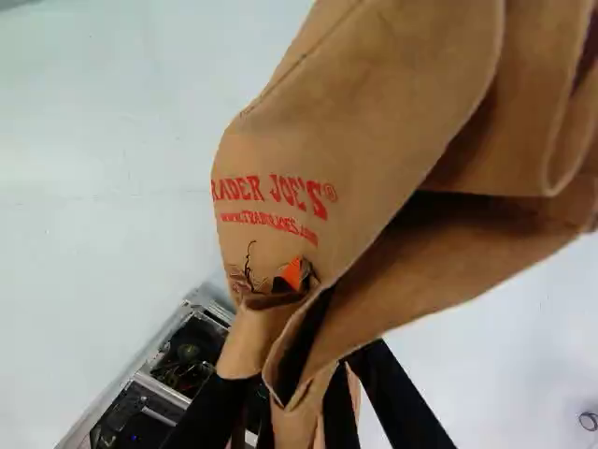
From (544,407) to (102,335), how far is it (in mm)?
1660

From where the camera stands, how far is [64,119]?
52.7 centimetres

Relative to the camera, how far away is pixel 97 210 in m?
0.582

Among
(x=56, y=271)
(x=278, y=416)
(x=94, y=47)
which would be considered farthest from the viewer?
(x=56, y=271)

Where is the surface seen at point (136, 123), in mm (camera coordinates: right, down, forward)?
(-421, -272, 541)

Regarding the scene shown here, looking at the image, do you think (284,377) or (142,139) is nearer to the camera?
(284,377)

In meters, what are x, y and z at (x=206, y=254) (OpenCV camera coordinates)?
(-0.286, 0.060, 0.630)

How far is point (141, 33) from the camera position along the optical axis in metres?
0.497

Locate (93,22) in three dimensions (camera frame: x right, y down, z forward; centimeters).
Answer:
(-49.6, -48.7, 48.3)

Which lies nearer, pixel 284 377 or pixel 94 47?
pixel 284 377

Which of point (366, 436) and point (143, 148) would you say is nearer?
point (143, 148)

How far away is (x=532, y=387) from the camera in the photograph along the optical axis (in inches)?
32.63

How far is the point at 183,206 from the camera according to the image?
1.952 ft

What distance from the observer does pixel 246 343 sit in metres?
0.114

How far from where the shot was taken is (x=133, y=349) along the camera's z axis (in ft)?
2.239

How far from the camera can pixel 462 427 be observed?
2.809 ft

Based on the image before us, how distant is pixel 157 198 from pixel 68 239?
11.02 inches

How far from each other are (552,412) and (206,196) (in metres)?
1.583

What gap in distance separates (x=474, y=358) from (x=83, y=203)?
4.260 feet

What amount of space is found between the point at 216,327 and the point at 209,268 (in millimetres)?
167

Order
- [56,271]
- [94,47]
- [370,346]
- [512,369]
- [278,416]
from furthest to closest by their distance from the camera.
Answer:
[512,369], [56,271], [94,47], [370,346], [278,416]

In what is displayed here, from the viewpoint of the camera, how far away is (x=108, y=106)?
1.732 feet

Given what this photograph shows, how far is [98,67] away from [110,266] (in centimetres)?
49.9
